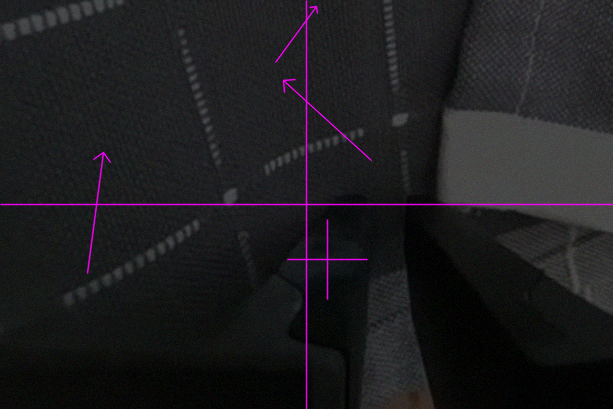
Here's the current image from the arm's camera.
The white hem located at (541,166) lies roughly 3.2 centimeters from the fingertips.
